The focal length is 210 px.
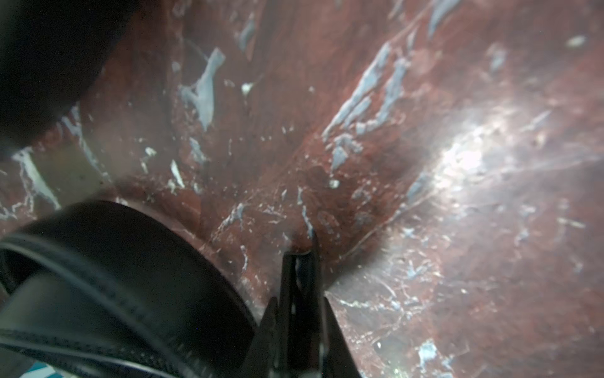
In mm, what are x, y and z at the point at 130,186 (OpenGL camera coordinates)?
(-85, 0, -108)

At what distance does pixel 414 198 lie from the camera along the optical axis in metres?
0.070

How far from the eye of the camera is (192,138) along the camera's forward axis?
0.278ft

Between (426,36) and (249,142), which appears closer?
(426,36)

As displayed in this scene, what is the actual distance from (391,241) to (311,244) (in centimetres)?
3.2

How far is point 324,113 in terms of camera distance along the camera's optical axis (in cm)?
6.7

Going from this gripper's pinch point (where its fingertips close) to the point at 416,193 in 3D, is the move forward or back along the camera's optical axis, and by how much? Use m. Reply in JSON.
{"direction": "back", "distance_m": 0.026}

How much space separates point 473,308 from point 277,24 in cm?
11.6

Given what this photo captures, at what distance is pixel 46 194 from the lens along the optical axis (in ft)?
0.443

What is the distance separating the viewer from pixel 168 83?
7.7cm

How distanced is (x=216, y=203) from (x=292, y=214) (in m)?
0.036

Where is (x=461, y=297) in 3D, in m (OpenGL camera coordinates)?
(0.064, -0.040, -0.082)

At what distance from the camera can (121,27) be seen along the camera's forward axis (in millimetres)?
72

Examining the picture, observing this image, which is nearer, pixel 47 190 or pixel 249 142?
pixel 249 142

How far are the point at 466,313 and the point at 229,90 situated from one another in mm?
120

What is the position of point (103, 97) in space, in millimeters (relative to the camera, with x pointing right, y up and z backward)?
(-81, 34, -88)

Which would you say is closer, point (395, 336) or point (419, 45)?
point (419, 45)

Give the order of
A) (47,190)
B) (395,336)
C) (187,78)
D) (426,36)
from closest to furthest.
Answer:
(426,36)
(187,78)
(395,336)
(47,190)

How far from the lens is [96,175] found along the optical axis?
0.368 feet

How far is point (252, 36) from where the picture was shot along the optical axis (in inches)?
2.48

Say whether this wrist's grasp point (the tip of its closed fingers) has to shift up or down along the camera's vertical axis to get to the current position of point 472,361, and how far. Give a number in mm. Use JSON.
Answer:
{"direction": "down", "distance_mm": 23}

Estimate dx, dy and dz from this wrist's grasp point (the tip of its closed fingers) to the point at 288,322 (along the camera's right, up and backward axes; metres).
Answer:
(-0.004, 0.004, 0.018)

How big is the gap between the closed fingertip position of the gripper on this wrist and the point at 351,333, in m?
0.037

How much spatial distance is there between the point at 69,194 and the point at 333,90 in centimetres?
16.5

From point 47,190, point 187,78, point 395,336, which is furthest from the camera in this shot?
point 47,190

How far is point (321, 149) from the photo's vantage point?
7.2 centimetres

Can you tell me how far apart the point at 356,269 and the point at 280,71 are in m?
0.077
